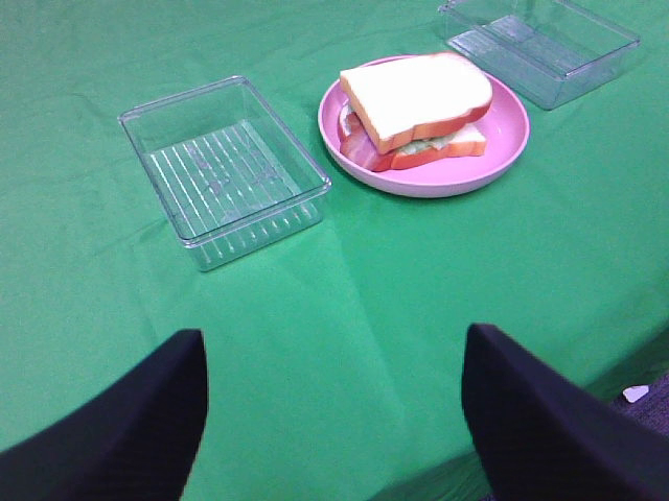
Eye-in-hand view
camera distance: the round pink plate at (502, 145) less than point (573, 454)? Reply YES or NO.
NO
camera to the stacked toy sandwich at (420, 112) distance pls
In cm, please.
~48.9 centimeters
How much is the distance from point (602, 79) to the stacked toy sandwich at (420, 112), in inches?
~10.0 inches
